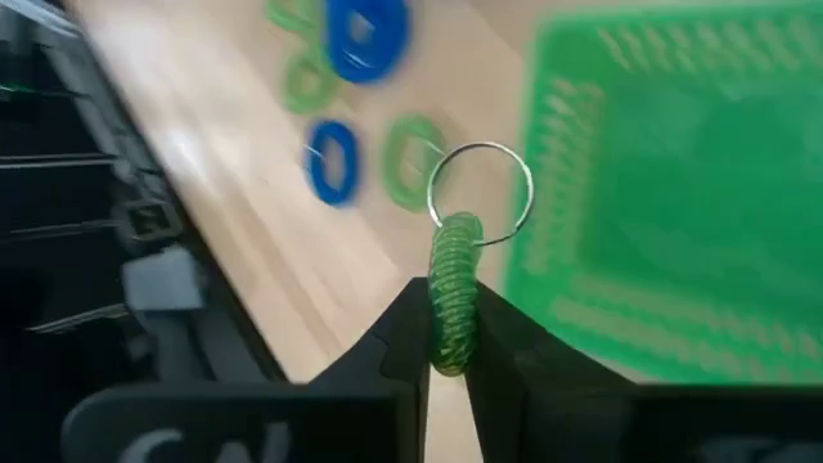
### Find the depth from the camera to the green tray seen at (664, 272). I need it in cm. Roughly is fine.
18cm.

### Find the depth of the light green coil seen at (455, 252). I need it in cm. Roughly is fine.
10cm.

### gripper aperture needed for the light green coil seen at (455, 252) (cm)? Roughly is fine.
1cm.

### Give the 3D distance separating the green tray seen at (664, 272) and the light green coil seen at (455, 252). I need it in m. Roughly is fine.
0.12m.

